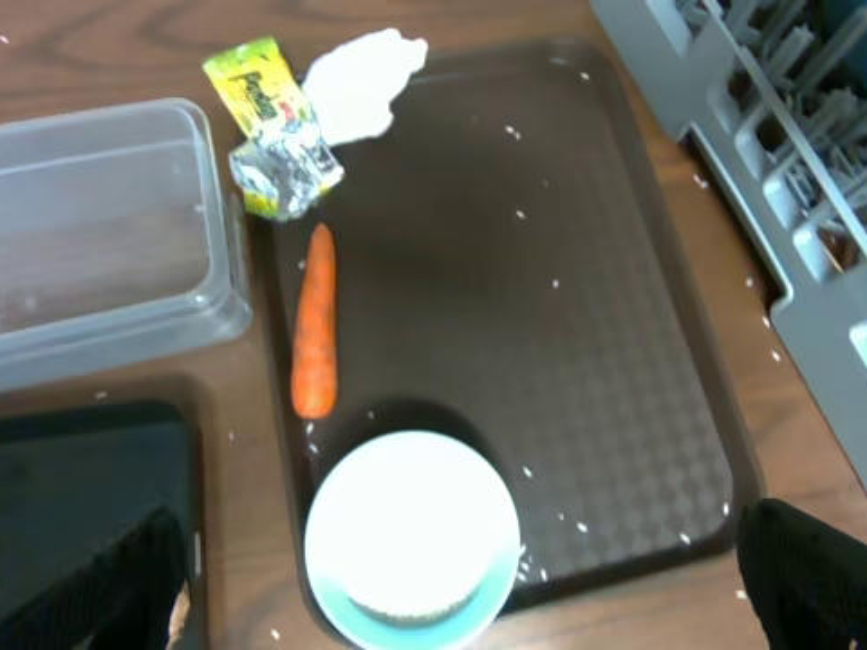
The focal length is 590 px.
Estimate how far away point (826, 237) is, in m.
0.371
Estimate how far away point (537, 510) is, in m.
0.379
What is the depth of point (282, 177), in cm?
41.1
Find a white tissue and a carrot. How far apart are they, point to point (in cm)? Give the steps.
White tissue: at (360, 74), depth: about 44.0 cm
Carrot: at (316, 352), depth: about 37.6 cm
Gap in the image plane: about 20.7 cm
Depth gap = 44.0 - 37.6 = 6.4 cm
Distance = sqrt(gap in the image plane^2 + depth gap^2) = sqrt(20.7^2 + 6.4^2) = 21.7 cm
